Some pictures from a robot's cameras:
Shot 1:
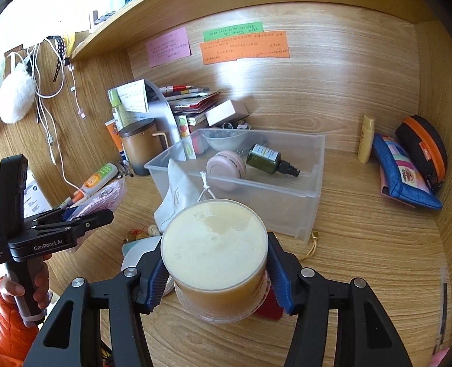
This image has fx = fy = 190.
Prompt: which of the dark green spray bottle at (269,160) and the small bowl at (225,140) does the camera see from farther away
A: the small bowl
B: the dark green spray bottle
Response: A

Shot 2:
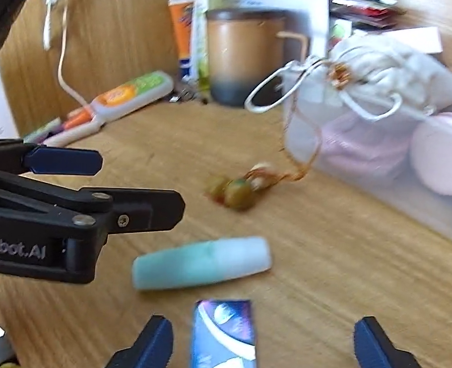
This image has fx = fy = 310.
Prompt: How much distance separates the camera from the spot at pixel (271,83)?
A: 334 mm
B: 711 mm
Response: A

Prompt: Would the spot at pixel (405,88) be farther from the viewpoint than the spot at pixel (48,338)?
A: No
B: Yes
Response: B

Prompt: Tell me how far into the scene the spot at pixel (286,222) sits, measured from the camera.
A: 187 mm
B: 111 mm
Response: A

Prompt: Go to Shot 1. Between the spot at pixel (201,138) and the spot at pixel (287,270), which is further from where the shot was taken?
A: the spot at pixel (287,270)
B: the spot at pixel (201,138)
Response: B

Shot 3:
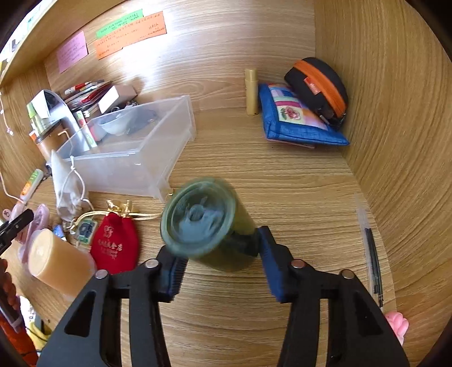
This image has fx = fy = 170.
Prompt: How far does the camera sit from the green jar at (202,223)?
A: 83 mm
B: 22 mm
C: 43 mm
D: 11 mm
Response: A

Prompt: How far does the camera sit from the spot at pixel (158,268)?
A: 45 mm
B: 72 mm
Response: B

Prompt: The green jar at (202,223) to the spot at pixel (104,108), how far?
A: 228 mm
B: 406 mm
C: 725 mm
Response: B

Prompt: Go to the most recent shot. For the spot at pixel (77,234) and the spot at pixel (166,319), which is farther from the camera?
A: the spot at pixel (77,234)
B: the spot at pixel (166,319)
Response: A

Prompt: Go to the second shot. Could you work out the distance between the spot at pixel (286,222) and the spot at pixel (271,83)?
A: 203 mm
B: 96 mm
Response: A

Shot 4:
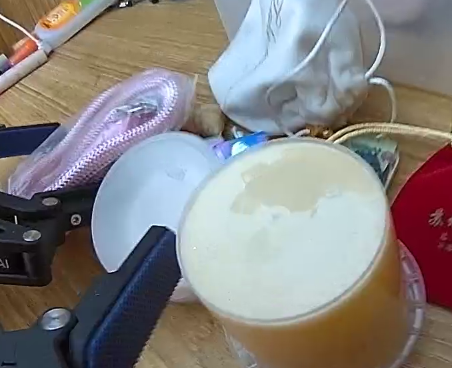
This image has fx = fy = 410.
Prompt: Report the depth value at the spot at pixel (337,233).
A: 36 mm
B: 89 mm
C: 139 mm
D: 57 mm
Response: B

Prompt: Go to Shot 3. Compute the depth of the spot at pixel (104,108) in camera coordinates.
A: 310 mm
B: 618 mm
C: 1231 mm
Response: A

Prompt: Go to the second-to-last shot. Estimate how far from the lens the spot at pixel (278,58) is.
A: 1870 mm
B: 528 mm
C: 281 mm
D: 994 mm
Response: C

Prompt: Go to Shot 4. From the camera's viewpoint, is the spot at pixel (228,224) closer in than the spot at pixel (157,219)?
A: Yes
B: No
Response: A

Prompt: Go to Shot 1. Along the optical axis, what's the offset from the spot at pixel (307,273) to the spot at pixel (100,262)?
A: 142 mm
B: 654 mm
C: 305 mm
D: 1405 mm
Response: A

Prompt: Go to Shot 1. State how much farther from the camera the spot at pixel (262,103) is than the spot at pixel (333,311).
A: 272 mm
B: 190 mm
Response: A

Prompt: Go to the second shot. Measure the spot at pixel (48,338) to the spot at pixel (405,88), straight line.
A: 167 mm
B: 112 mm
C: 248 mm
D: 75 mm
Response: C

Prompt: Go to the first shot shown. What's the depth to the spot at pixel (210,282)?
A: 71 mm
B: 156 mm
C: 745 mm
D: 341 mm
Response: A

